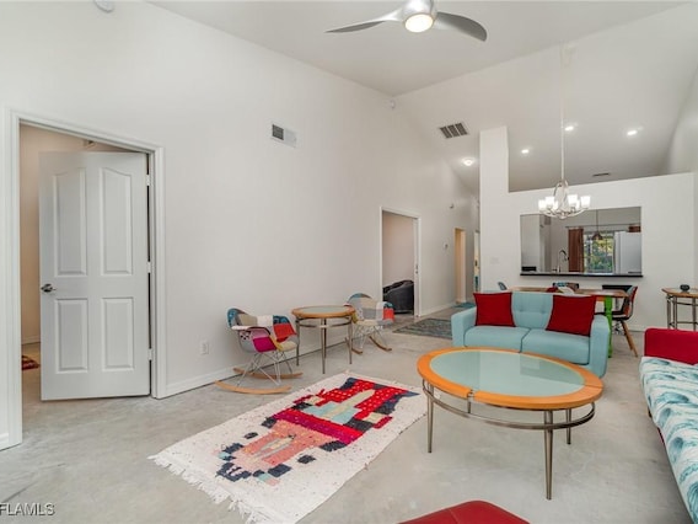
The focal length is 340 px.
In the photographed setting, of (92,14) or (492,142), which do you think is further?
(492,142)

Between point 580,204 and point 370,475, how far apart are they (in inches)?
200

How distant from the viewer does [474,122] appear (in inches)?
246

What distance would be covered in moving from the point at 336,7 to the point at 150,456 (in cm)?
394

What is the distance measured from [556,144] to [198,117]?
634 cm

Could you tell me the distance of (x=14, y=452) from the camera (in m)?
2.17

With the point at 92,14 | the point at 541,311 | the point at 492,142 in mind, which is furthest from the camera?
the point at 492,142

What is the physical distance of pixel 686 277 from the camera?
4.89m

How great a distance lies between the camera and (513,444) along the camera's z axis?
212 centimetres

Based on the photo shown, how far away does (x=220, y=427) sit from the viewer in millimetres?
2400

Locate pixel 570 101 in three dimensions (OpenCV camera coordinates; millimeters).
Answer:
(3564, -2570, 5306)

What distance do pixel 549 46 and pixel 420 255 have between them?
383 centimetres

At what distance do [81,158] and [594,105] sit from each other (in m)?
6.81

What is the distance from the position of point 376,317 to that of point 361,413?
190 centimetres

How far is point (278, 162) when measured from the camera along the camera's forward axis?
4001 mm

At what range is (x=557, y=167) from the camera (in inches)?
284

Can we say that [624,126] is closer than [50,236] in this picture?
No

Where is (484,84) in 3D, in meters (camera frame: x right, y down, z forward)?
(2.14, -2.79, 5.26)

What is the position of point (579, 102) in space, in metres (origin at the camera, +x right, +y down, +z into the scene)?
(3.70, -2.55, 5.30)

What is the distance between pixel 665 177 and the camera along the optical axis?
5.04 meters

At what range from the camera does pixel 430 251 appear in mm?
7168

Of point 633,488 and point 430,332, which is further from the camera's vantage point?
point 430,332

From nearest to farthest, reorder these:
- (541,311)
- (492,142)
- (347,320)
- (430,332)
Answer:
1. (541,311)
2. (347,320)
3. (430,332)
4. (492,142)
